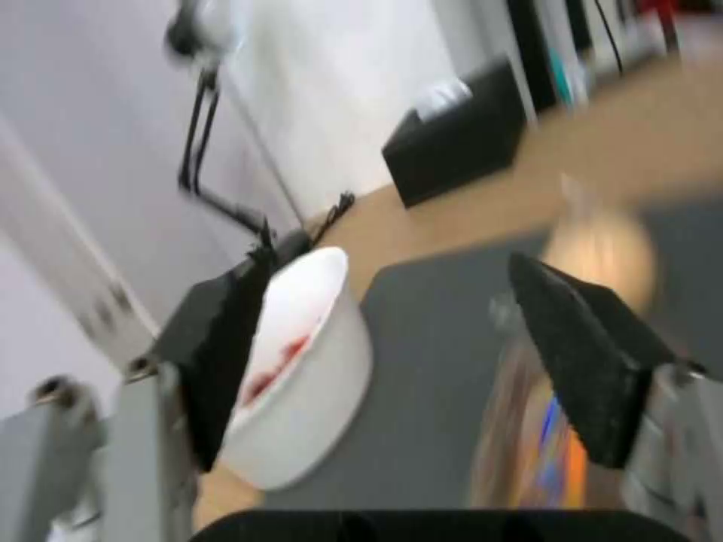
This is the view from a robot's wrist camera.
Point 225,22: more than 38 in from the lens or not?
=> no
If I'm looking through this camera, how far away is the box seen at 527,445 in inches? Number only.
=> 10.4
Find the depth of the bowl seen at 302,384. Measure in inches. Number only.
=> 13.3
How much distance lies between the bowl seen at 302,384 and the box seen at 527,445, point to point in inches? Number only.
=> 7.5
For this image, is the camera closer to point 621,130 or not, when compared with point 207,396?
=> no
In this picture, how far from the camera is point 553,91 in inches? Number only.
=> 27.4
i need the depth for point 410,239
Measure in inches. Number only.
=> 23.9
Need depth of point 620,275 from the camera. Measure in inches. Number only.
=> 10.9
